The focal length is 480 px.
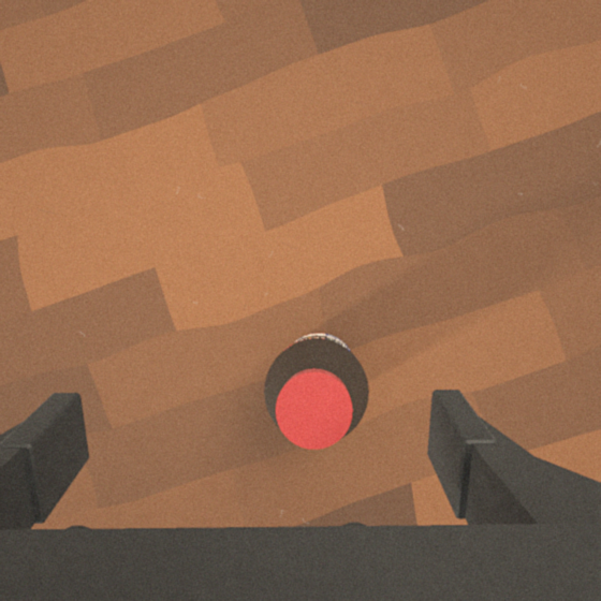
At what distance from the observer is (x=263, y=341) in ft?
1.152

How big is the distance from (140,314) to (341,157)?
0.189 m

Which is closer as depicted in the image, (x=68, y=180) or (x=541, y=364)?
(x=541, y=364)

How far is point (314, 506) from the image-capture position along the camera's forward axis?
1.131ft

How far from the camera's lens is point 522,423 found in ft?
1.114

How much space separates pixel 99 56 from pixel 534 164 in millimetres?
334

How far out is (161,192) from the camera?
0.359 meters

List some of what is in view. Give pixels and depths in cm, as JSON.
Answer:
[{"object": "bottle", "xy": [317, 393], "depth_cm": 18.8}]

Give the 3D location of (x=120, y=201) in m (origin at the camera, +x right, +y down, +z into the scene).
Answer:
(-0.135, -0.074, 0.361)

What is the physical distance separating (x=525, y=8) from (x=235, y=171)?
0.242 meters

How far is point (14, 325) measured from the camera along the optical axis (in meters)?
0.361

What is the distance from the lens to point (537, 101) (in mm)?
347

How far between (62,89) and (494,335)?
370 millimetres

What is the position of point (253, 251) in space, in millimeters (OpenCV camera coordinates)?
(-34, -36, 354)

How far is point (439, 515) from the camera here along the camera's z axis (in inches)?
13.38

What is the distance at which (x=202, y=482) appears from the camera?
0.349m
